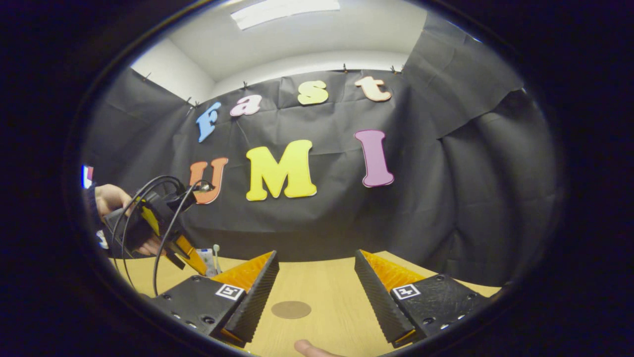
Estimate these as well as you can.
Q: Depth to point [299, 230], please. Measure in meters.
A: 0.714 meters.
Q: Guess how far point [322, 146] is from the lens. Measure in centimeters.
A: 81.2 centimeters.
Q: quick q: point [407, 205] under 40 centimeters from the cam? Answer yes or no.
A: No.
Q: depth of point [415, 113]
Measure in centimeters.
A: 79.1 centimeters.
